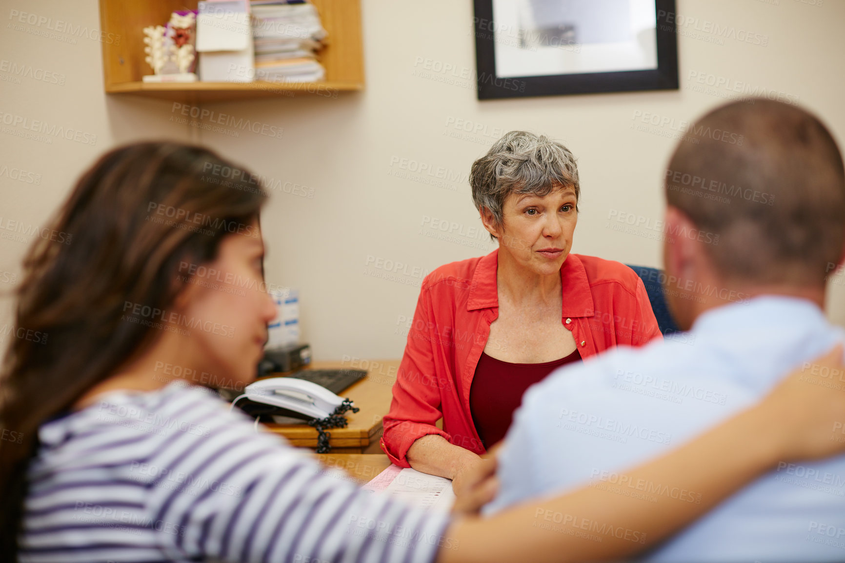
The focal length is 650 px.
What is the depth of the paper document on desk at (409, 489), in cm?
135.2
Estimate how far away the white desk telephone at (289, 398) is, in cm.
176.0
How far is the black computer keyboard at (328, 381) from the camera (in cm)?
214.8
